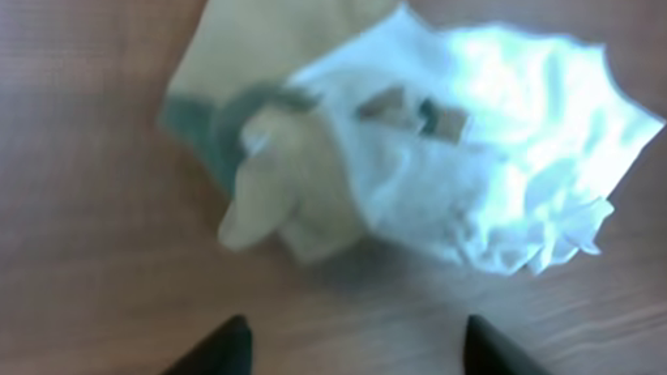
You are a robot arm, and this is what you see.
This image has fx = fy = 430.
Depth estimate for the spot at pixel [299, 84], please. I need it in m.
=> ~0.236 m
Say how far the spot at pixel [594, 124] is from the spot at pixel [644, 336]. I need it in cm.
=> ~30.5 cm
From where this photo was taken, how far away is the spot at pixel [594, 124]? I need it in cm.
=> ~33.3 cm
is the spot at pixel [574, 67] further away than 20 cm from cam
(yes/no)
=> yes
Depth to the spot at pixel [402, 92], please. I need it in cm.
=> ~26.2 cm
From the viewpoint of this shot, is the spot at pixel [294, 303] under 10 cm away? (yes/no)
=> no
